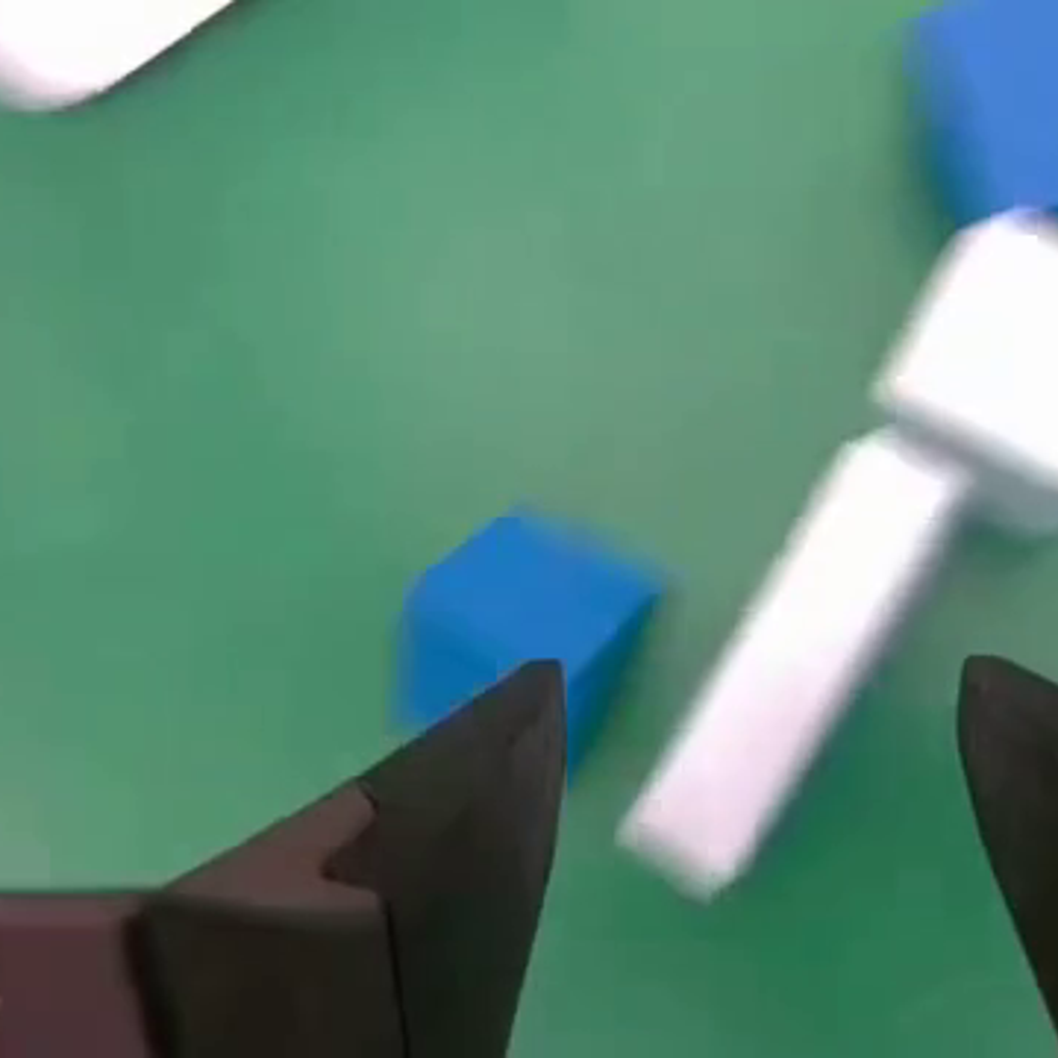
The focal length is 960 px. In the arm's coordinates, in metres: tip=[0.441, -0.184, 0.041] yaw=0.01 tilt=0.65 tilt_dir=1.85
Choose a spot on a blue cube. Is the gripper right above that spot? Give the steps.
Blue cube: pixel (527, 598)
Spot straight below the gripper: (770, 710)
Error right in the image ~ -0.036 m
Error up in the image ~ 0.017 m
Image right, in the arm's axes = (cos(yaw), sin(yaw)) = (cos(0.01), sin(0.01)) = (1.000, 0.010)
Image up, in the arm's axes = (-sin(yaw), cos(yaw)) = (-0.010, 1.000)
Move = error right * image right + error up * image up = -0.036 * (1.000, 0.010) + 0.017 * (-0.010, 1.000) = (-0.036, 0.017) m
New position = tip + move = (0.441, -0.184) + (-0.036, 0.017) = (0.405, -0.167) m
Distance to move = sqrt((-0.036)**2 + 0.017**2) = 0.040 m
Lined up (within 0.02 m)? 0.040 >= 0.02, so no
